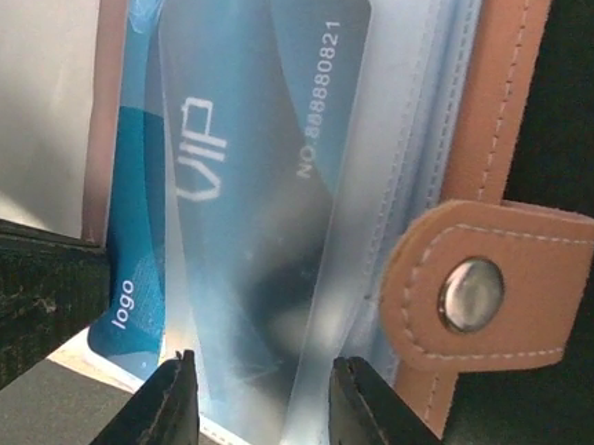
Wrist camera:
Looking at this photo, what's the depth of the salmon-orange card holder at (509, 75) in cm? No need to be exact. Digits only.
10
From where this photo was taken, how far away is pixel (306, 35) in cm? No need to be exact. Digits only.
10
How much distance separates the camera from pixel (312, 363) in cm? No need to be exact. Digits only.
10
